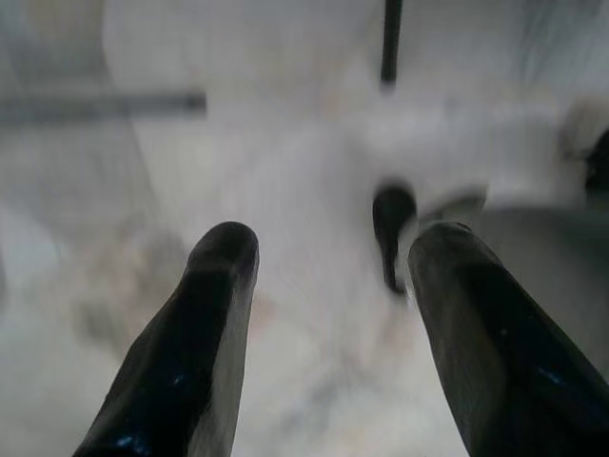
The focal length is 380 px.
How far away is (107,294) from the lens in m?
0.693

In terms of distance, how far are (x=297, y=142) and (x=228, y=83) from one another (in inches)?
5.48

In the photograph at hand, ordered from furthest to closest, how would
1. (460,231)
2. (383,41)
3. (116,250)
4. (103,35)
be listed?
1. (116,250)
2. (103,35)
3. (383,41)
4. (460,231)

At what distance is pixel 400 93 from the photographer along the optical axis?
0.573 metres

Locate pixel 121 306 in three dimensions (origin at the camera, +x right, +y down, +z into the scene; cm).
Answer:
(-34.4, 13.6, 69.6)

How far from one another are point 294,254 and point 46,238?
451 mm

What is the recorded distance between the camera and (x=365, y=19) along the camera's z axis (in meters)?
0.552

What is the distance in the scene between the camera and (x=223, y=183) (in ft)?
2.044

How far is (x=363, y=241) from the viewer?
24.66 inches

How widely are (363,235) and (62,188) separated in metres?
0.523

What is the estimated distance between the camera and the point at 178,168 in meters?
0.624

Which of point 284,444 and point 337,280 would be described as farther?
point 284,444

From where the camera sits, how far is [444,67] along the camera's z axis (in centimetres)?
55.9

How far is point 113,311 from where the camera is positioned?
70.1 centimetres

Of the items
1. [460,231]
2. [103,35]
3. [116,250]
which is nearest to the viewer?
[460,231]

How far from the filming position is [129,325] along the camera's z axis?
70.5 centimetres

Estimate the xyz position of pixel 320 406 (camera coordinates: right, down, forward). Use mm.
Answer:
(21, 321, 702)

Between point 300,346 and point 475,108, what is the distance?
48.0 centimetres

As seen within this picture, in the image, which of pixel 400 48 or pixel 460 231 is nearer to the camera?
pixel 460 231

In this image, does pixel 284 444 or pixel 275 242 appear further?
pixel 284 444

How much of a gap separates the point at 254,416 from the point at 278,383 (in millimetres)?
91

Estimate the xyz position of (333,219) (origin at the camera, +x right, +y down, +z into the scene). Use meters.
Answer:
(0.040, -0.020, 0.624)

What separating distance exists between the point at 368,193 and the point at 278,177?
0.482ft
